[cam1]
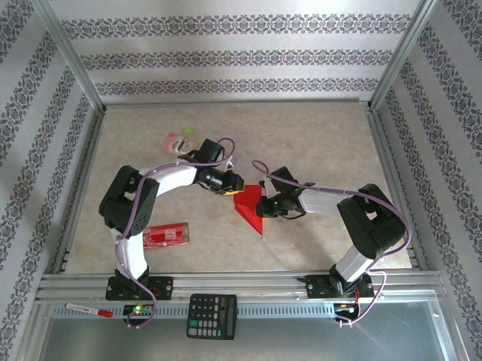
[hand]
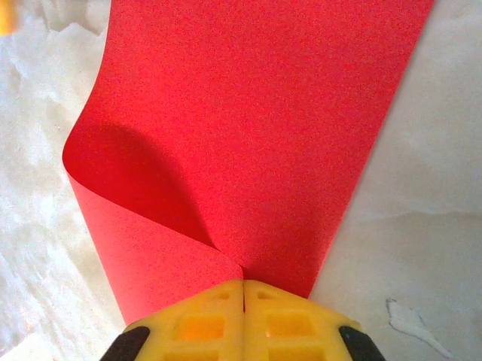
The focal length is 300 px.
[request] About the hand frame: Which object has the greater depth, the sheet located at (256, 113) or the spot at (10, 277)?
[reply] The spot at (10, 277).
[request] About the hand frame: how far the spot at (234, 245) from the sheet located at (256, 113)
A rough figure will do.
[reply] 4 centimeters.
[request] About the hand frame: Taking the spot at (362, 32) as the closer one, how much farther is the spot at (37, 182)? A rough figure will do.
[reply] 9 centimeters.
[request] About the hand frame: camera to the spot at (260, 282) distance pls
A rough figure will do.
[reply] 9 centimeters.
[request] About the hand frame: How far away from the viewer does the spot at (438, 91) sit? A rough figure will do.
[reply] 6 centimeters.
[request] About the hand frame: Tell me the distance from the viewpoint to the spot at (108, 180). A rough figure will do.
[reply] 12 centimeters.
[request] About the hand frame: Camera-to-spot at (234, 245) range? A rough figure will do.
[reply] 9 centimeters.
